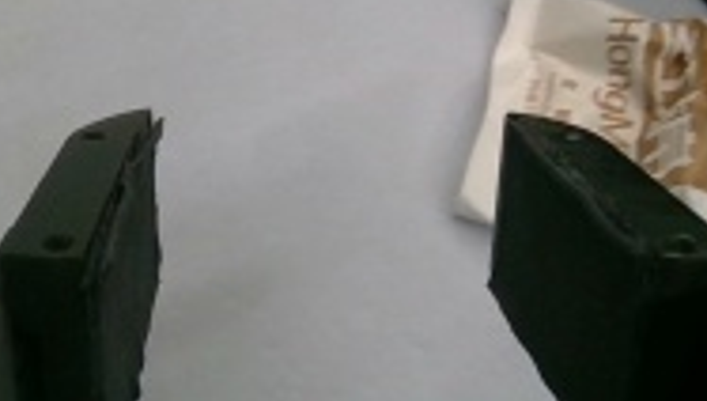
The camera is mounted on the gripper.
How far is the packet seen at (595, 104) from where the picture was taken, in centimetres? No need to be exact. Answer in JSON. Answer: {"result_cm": 16}
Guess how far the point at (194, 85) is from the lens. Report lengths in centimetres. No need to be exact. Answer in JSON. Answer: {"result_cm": 15}
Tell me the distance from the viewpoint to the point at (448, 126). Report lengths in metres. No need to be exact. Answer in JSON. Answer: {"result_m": 0.16}
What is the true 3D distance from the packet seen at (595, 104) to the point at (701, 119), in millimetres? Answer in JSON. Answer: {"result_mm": 20}
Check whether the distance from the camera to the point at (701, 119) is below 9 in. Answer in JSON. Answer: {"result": true}
